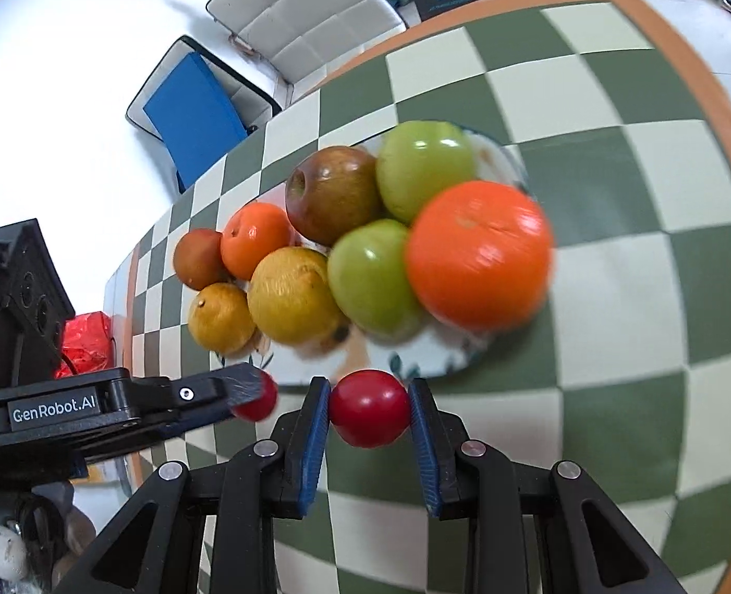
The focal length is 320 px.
delta depth point (378, 39) vs point (532, 248), in cm?
Approximately 56.6 cm
What's the z-distance of point (188, 403) from the camera, in cm?
Approximately 11.3 cm
Need depth of point (474, 433) from the camera. (Unit: cm)
Approximately 16.2 cm
